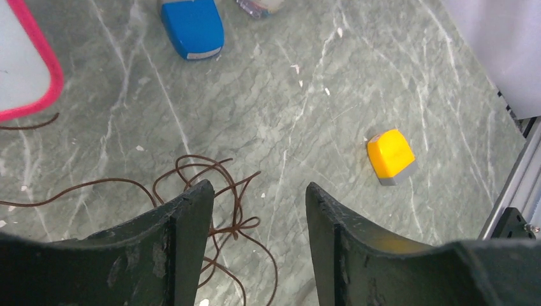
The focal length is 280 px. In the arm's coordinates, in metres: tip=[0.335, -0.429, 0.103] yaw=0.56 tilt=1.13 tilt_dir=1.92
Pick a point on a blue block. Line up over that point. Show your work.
Blue block: at (190, 16)
Where the gripper would land: (219, 194)
Offset right in the image ≈ -0.037 m
Offset up in the image ≈ 0.137 m
Image right, in the arm's axes = (cos(yaw), sin(yaw)) = (cos(0.56), sin(0.56)) = (0.847, 0.531)
Image up, in the arm's axes = (-sin(yaw), cos(yaw)) = (-0.531, 0.847)
Move = offset right × image right + offset up × image up = -0.037 × (0.847, 0.531) + 0.137 × (-0.531, 0.847) = (-0.104, 0.096) m
Target = tip + move = (0.335, -0.429) + (-0.104, 0.096) = (0.231, -0.333) m
Distance to move = √((-0.104)² + 0.096²) = 0.142 m
Lined up to begin with (within 0.02 m)? 0.142 ≥ 0.02, so no
